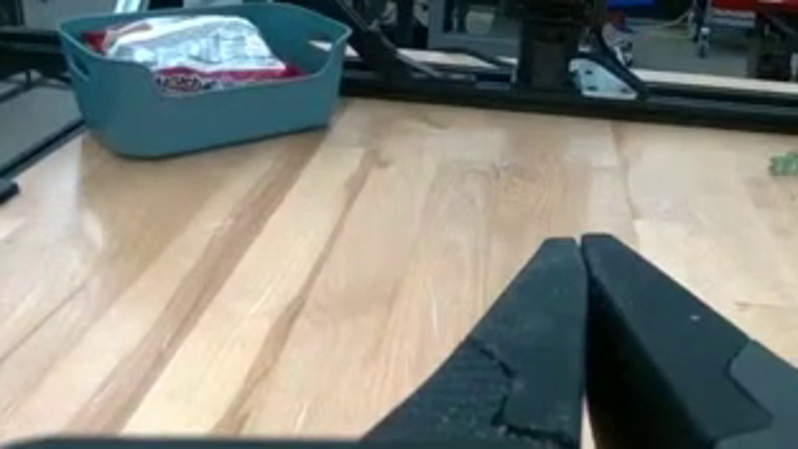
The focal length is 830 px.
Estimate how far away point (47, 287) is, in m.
0.428
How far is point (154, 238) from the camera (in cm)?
48.3
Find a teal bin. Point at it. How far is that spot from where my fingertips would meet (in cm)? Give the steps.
Where the fingertips would meet: at (573, 270), depth ≈ 10.9 cm
Teal bin: at (197, 105), depth ≈ 59.0 cm
Ahead = object depth − fingertip depth = 59.0 − 10.9 = 48.1 cm
Right of the fingertips ≈ -22.3 cm
Down from the fingertips ≈ -3.5 cm
Distance = √(ahead² + right² + down²) = √(48.1² + (-22.3)² + (-3.5)²) = 53.1 cm
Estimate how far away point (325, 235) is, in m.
0.502
